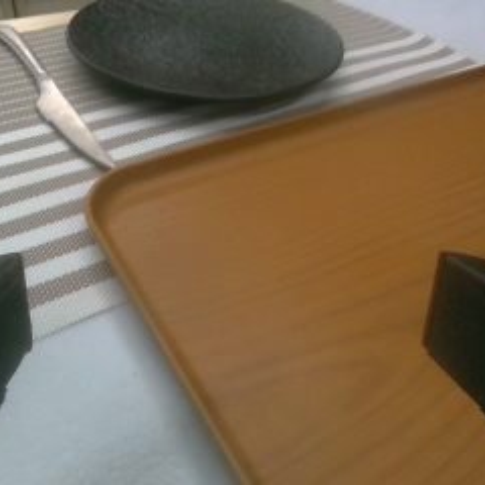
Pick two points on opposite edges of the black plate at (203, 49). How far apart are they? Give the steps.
Physical size ≈ 19.7 cm
Edges: (71, 50), (342, 50)
Size in the image = 342 − 71 = 271 px
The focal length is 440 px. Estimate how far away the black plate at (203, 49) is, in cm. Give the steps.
Depth = focal length × physical size / size in the image = 440 × 19.7 / 271 = 32.0 cm
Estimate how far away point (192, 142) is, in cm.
26.8
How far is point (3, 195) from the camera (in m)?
0.23
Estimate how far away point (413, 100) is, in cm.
31.1
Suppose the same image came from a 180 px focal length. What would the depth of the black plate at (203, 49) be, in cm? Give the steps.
Depth = focal length × physical size / size in the image = 180 × 19.7 / 271 = 13.1 cm
